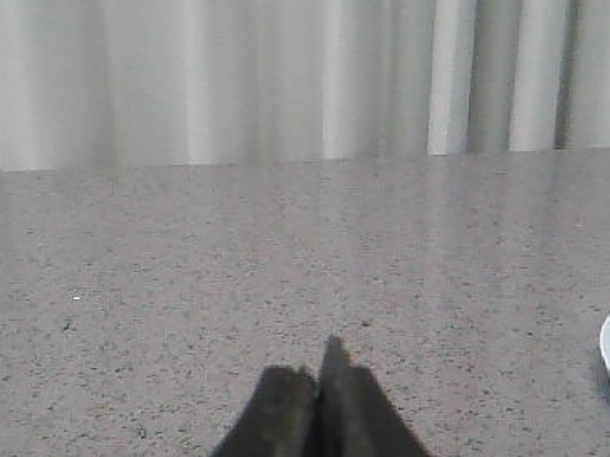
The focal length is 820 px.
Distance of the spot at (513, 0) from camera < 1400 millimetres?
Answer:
yes
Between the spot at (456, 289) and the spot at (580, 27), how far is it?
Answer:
approximately 40.5 centimetres
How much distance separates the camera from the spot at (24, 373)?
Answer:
approximately 45.5 centimetres
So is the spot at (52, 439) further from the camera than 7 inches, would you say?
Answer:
yes
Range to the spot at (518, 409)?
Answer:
approximately 41.6 centimetres
